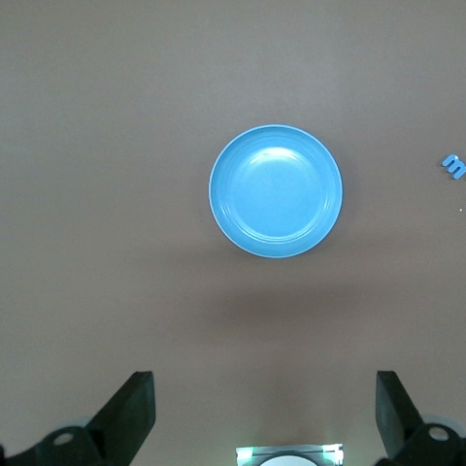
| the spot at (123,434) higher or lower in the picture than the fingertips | lower |
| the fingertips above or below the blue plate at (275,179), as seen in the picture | below |
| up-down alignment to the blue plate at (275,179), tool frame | up: 0.114 m |
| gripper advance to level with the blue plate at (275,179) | 0.421 m |
